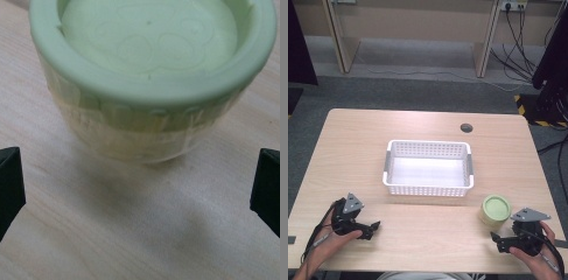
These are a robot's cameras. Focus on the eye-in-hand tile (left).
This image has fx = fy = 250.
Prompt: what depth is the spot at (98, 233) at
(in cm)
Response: 12.3

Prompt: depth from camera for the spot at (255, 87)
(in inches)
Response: 6.6

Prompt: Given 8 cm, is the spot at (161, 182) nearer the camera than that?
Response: No

